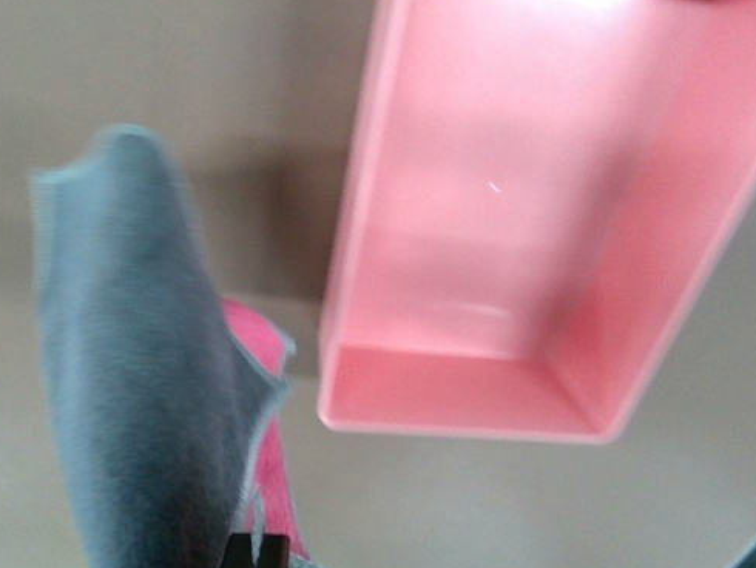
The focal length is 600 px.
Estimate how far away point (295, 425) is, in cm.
57.4
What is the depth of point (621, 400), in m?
0.463
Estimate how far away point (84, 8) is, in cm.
37.2
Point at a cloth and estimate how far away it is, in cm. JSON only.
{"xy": [162, 403], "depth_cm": 16.9}
